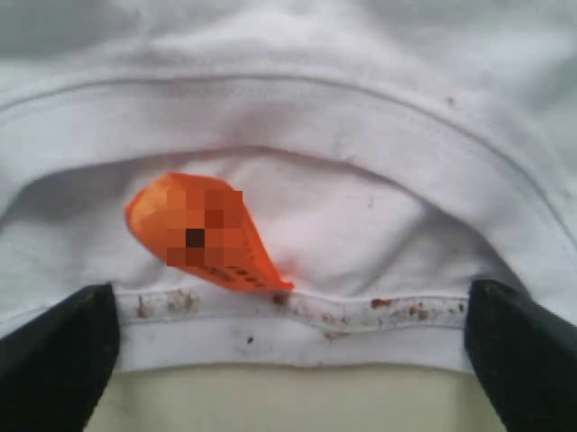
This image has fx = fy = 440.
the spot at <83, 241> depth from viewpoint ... 12.1 cm
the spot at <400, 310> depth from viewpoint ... 12.6 cm
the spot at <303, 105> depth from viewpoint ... 10.4 cm
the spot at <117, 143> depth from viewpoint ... 10.8 cm
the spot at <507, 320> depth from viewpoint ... 10.0 cm
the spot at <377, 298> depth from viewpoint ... 12.5 cm
